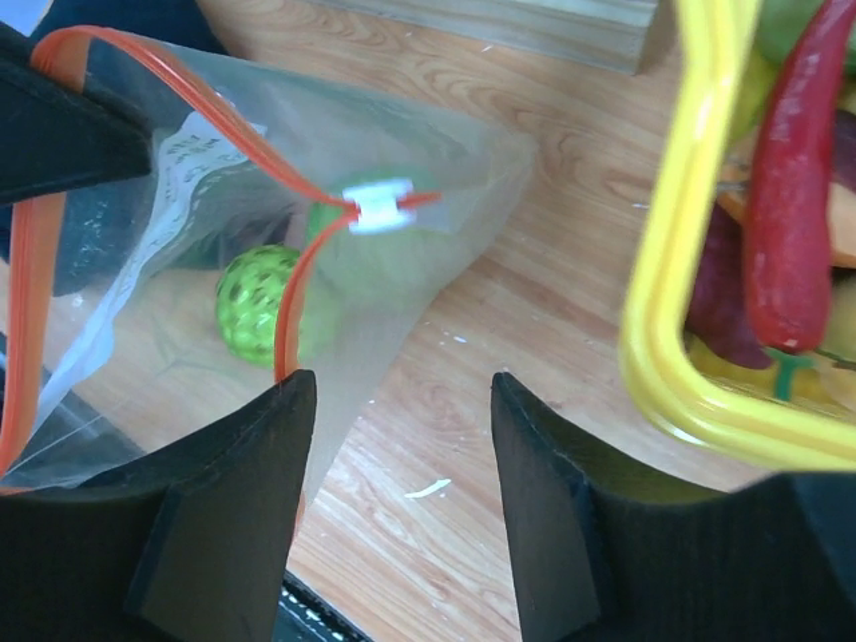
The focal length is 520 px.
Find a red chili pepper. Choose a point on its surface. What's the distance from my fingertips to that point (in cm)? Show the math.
Where the fingertips would meet: at (401, 386), depth ~ 14.9 cm
Red chili pepper: at (785, 228), depth ~ 20.8 cm
Ahead = object depth - fingertip depth = 20.8 - 14.9 = 5.9 cm
Right of the fingertips ~ 15.3 cm
Down from the fingertips ~ -5.6 cm
Straight-line distance = sqrt(ahead**2 + right**2 + down**2) = sqrt(5.9**2 + 15.3**2 + (-5.6)**2) = 17.3 cm
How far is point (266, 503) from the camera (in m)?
0.104
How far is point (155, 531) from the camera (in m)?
0.062
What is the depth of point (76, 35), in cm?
12.4
